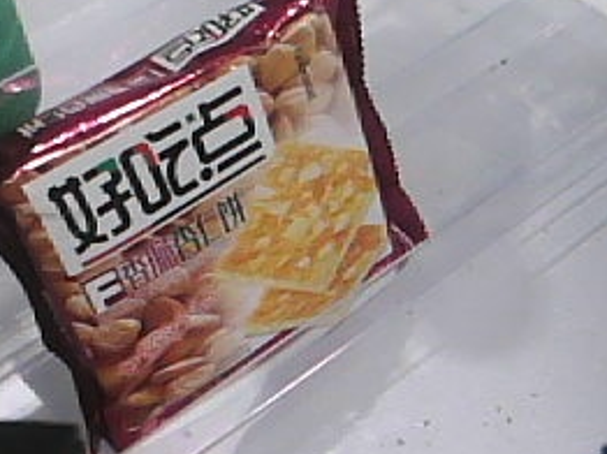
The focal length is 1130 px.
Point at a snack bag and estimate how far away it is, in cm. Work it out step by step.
Position in the image: (198, 211)
Endpoints: (33, 308), (374, 111)
Span in the image = sqrt((374 - 33)**2 + (308 - 111)**2) = 394 px
Actual span ~ 13.3 cm
Distance = focal length * actual span / span in the image = 1130 * 13.3 / 394 = 38.1 cm
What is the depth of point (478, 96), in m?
0.517
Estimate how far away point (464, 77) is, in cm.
52.4
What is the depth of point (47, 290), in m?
0.350
